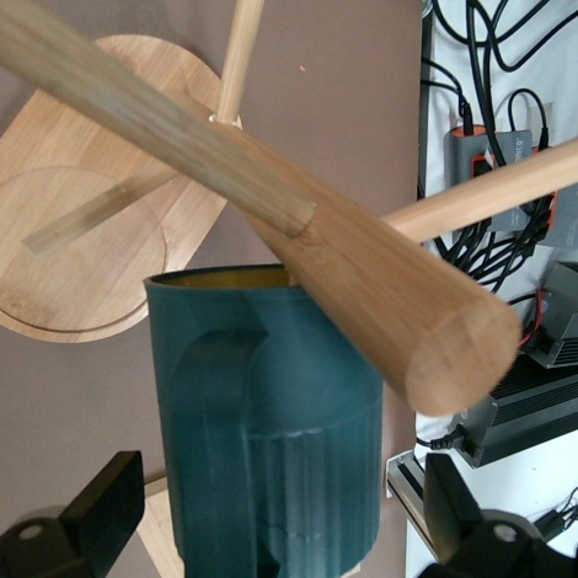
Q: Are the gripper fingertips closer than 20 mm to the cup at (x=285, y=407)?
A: No
